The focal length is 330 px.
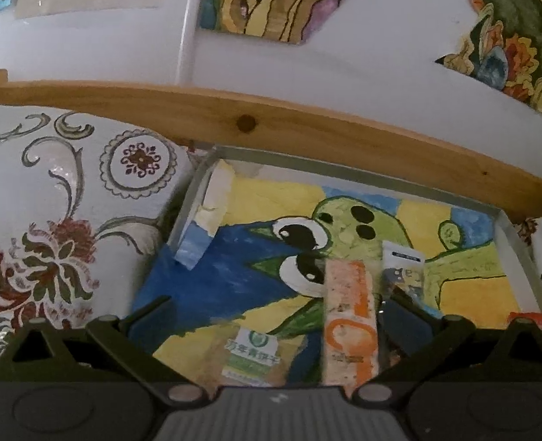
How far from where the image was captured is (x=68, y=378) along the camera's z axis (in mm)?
57

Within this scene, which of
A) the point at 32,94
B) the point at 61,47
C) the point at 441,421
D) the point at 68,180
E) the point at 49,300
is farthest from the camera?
the point at 61,47

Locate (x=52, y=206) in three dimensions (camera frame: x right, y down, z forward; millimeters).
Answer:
(-163, -10, 201)

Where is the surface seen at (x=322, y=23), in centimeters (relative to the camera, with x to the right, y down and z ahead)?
(5.8, -22.7, 32.1)

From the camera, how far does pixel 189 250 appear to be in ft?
0.78

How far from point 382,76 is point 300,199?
0.613 ft

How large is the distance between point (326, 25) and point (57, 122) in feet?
0.99

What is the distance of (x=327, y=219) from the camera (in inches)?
12.24

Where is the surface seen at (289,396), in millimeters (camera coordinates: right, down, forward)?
(4, 36, 59)

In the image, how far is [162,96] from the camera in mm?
308

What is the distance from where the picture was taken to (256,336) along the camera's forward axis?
19.3 cm

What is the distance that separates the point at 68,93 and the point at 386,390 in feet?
1.32

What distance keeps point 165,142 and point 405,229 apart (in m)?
0.26

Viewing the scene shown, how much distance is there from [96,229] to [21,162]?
8.8 cm

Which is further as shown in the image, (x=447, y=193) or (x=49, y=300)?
(x=447, y=193)

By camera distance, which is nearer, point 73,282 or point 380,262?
point 73,282

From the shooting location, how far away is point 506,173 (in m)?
0.32

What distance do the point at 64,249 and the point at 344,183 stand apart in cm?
27.1

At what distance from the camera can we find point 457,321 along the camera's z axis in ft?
0.29

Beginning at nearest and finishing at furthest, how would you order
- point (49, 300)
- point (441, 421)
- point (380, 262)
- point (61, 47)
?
point (441, 421), point (49, 300), point (380, 262), point (61, 47)

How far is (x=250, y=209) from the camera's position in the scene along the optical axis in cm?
30.5

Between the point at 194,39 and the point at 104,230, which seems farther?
the point at 194,39

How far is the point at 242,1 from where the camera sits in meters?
0.31
